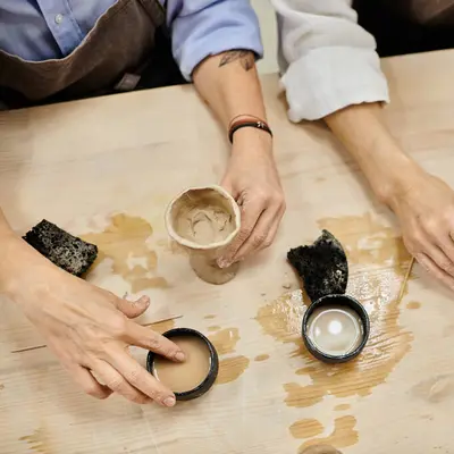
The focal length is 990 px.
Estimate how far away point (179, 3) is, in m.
1.048
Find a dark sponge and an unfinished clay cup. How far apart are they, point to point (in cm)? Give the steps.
Dark sponge: pixel (61, 247), depth: about 94.7 cm
Unfinished clay cup: pixel (204, 229), depth: about 92.2 cm
Gap across the image: about 14.1 cm
Depth gap = 94.7 - 92.2 = 2.5 cm
Total distance = sqrt(gap across the image^2 + depth gap^2) = sqrt(14.1^2 + 2.5^2) = 14.3 cm
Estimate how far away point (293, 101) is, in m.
1.047
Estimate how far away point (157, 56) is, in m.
1.152
